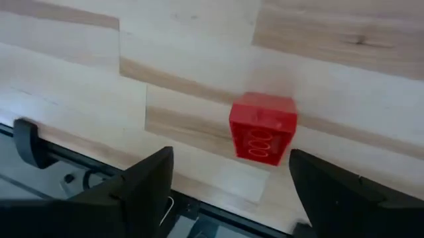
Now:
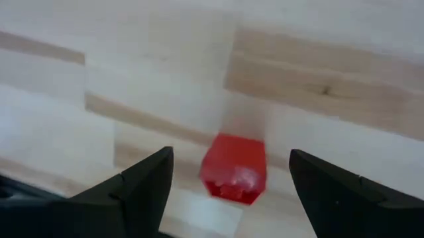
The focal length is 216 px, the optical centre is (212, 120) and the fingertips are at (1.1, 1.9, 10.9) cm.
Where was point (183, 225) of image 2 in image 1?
[213, 189]
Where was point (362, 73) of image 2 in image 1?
[402, 18]
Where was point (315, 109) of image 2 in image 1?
[348, 61]
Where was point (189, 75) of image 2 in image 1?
[217, 34]
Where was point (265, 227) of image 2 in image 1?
[291, 190]
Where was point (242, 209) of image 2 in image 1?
[268, 171]
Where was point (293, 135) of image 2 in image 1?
[324, 90]
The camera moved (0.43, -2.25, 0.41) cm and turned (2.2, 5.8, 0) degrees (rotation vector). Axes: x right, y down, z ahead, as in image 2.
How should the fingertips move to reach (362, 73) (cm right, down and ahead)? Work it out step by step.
Same point in image 1: (402, 18)
Lens distortion: small
Corrected for the turn = (402, 18) rotated by (-2.2, -5.8, 0) degrees = (364, 35)
Parallax in y = 35 - 73 = -38 px
Pixels from centre = 35 - 120 = -85 px
Depth = (focal length * move down - pixels from centre * move ahead) / parallax = (216 * (-2.25) - (-85) * 0.41) / (-38) = (-486 - (-34.85)) / (-38) = -451.15 / (-38) = 11.9 cm
Right of the camera = (x - centre x) * depth / focal length = (362 - 212) * 11.9 / 216 = 8.3 cm
Down from the camera = (y - centre y) * depth / focal length = (73 - 120) * 11.9 / 216 = -2.6 cm
From the fingertips = (right, down, depth) - fingertips = (8.3, -2.6, 11.9) - (1.1, 1.9, 10.9) = (7.2, -4.5, 1.0) cm
Between the fingers? no
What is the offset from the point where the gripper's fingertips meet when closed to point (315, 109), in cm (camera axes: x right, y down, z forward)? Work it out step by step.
Same point in image 1: (348, 61)
Lens distortion: small
Corrected for the turn = (348, 61) rotated by (-2.2, -5.8, 0) degrees = (318, 73)
Parallax in y = 73 - 109 = -36 px
Pixels from centre = 73 - 120 = -47 px
Depth = (focal length * move down - pixels from centre * move ahead) / parallax = (216 * (-2.25) - (-47) * 0.41) / (-36) = (-486 - (-19.27)) / (-36) = -466.73 / (-36) = 13.0 cm
Right of the camera = (x - centre x) * depth / focal length = (315 - 212) * 13.0 / 216 = 6.2 cm
Down from the camera = (y - centre y) * depth / focal length = (109 - 120) * 13.0 / 216 = -0.7 cm
From the fingertips = (right, down, depth) - fingertips = (6.2, -0.7, 13.0) - (1.1, 1.9, 10.9) = (5.1, -2.6, 2.1) cm
Between the fingers? no
